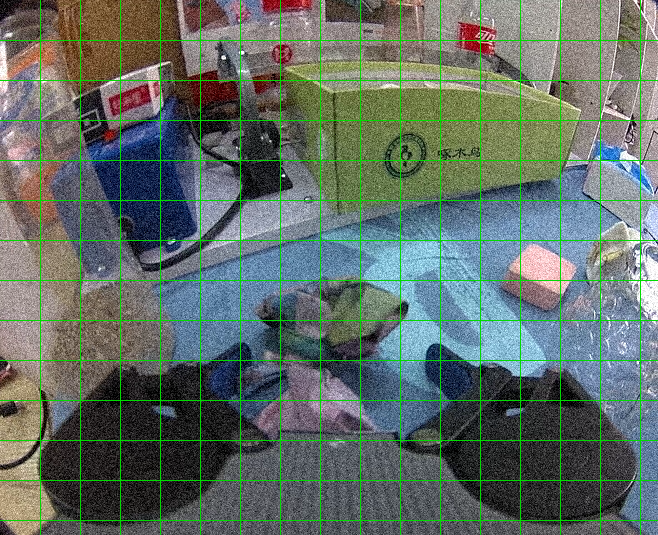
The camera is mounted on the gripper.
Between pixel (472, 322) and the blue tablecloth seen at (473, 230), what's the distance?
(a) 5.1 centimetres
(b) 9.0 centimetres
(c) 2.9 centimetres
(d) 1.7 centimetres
(b) 9.0 centimetres

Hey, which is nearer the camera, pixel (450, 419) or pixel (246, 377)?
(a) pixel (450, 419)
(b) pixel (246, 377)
(a) pixel (450, 419)

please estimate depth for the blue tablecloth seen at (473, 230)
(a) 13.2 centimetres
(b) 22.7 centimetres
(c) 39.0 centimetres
(b) 22.7 centimetres

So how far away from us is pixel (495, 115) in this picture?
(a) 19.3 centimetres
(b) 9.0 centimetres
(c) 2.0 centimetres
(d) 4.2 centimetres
(a) 19.3 centimetres

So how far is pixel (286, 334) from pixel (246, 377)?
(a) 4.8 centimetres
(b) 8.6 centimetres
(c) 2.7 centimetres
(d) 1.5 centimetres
(c) 2.7 centimetres

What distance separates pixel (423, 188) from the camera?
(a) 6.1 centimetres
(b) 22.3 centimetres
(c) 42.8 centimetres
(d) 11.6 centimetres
(b) 22.3 centimetres

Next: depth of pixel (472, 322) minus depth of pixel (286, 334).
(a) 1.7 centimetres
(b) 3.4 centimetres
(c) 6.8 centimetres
(b) 3.4 centimetres

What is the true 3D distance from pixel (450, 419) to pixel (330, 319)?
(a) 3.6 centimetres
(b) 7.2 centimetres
(b) 7.2 centimetres

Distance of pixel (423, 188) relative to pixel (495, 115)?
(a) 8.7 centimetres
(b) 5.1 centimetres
(a) 8.7 centimetres

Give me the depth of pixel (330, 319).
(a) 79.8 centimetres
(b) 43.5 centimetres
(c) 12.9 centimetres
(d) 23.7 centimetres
(c) 12.9 centimetres

